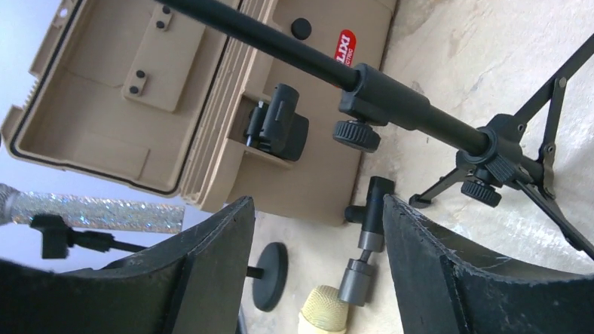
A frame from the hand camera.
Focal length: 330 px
> please estimate depth for the black tripod stand seen at (381, 102)
Round it. Don't use digits.
fifteen centimetres
> Still short of the microphone seen at (323, 312) after the jaws advance 7 centimetres straight ahead? Answer yes or no.
no
> Does the extended centerline of the gripper come within 2 centimetres of the black tripod stand seen at (381, 102)? Answer yes or no.
no
